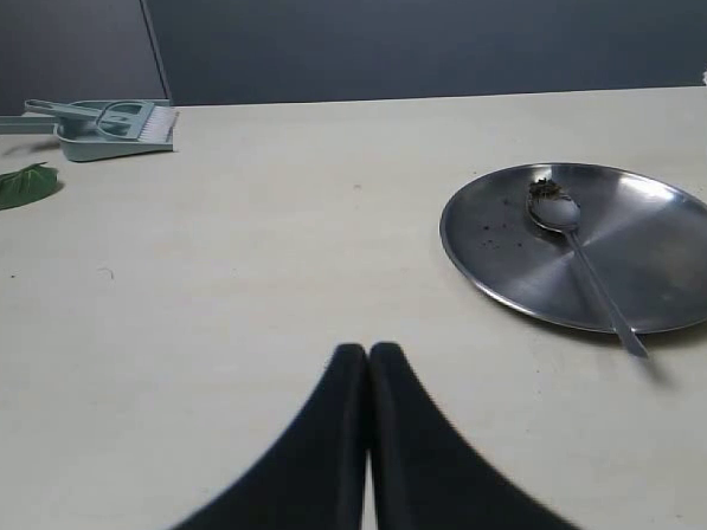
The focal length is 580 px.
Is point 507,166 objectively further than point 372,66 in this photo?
No

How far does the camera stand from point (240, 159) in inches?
22.32

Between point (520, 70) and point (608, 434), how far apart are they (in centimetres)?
76.4

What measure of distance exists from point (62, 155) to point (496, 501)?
0.63m

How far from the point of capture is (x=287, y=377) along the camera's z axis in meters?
0.35

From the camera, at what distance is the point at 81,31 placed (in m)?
0.96

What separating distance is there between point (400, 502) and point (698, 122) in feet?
2.08

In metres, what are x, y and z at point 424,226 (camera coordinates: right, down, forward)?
(0.056, -0.031, 0.460)

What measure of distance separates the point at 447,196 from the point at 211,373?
0.811 feet

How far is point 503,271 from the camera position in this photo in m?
0.41

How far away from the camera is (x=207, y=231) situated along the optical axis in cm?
47.2

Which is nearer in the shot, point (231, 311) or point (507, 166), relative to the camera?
point (231, 311)

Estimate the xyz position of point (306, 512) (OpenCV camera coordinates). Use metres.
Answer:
(-0.005, 0.026, 0.065)

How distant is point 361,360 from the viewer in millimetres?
108

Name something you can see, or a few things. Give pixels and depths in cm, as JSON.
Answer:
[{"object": "brush", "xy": [108, 128], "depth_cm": 60.4}, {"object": "loose green leaf", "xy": [18, 187], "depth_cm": 53.1}, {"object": "plate", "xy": [670, 253], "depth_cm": 40.5}]

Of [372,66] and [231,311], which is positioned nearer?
[231,311]

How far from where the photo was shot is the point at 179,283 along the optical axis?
0.42 metres

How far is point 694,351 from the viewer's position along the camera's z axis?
0.34 meters
